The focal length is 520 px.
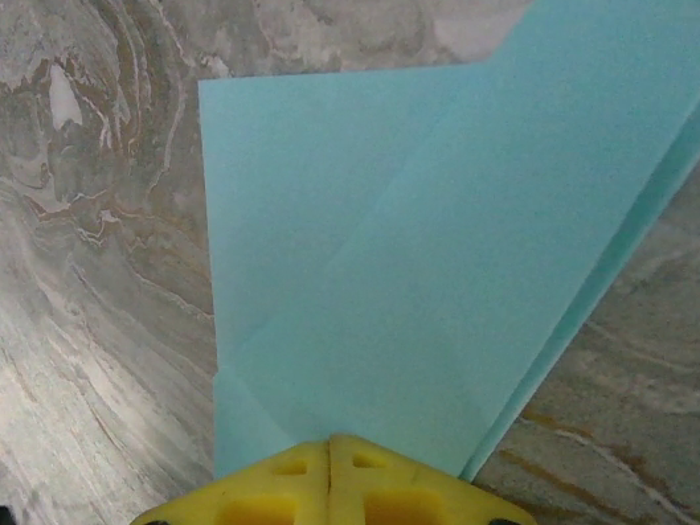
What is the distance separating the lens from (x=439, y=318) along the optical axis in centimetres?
7.4

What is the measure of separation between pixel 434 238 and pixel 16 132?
170 mm

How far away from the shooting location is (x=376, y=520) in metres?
0.07

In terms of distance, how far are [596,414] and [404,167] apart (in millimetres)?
39

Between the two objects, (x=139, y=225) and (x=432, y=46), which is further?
(x=139, y=225)

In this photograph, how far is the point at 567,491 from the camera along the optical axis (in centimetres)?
6.6

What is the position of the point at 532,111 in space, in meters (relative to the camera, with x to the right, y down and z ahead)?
(0.021, -0.017, 0.059)

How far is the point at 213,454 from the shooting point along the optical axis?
12.8cm

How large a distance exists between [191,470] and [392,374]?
8.6 cm

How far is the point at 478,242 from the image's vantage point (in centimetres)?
6.7

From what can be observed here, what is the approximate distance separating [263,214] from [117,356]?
93mm

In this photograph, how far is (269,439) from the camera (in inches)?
4.32

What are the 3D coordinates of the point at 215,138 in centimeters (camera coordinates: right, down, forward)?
(-2.6, -2.4, 9.9)

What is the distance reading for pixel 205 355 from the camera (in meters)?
0.12

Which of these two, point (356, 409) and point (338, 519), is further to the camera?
point (356, 409)

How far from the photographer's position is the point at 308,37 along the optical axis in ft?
0.26
